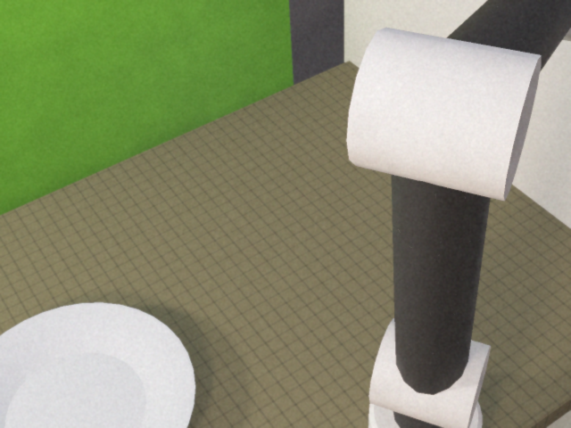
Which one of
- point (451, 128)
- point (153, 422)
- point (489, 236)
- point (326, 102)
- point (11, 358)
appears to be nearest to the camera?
point (451, 128)

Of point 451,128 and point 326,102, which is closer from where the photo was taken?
point 451,128

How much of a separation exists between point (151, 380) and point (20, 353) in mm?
141

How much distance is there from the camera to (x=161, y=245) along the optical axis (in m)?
0.970

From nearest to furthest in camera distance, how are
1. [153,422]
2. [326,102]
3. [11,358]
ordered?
[153,422]
[11,358]
[326,102]

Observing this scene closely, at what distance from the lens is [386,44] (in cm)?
43.4

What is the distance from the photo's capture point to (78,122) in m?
1.238

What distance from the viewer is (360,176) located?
103.7cm

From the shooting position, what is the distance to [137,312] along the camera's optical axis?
2.863 ft

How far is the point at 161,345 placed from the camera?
0.848 meters

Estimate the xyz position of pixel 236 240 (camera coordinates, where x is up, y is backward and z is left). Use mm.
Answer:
(-31, -970, 56)

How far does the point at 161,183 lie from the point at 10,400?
13.17 inches

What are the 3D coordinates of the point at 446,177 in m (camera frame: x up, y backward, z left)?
(0.019, -0.434, -0.084)

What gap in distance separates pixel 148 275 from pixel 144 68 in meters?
0.426

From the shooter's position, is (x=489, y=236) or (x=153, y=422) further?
(x=489, y=236)

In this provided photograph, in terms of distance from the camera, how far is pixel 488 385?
0.815 m

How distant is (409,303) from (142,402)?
0.353 metres

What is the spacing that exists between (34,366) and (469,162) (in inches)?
23.03

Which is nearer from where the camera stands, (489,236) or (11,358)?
(11,358)

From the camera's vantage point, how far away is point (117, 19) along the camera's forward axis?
117.3cm

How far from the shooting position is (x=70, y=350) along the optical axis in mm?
864

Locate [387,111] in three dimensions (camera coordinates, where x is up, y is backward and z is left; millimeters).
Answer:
(52, -424, -52)

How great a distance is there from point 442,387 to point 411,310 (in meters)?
0.120
